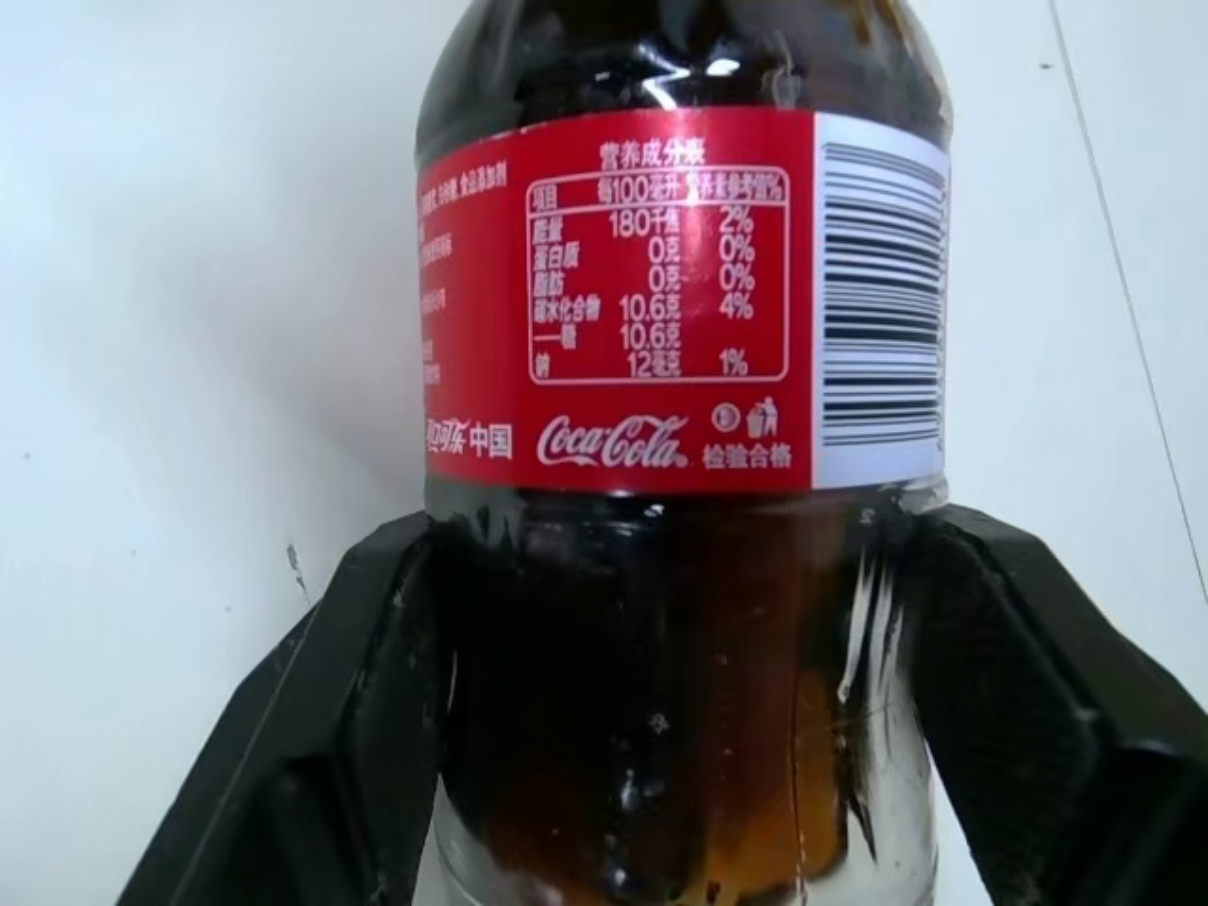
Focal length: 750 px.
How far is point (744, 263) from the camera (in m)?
0.065
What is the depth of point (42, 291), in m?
0.093
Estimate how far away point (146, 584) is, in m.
0.099
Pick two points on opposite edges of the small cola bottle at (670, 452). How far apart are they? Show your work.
Physical size ≈ 5.6 cm
Edges: (427, 452), (942, 452)
Size in the image = 942 - 427 = 515 px
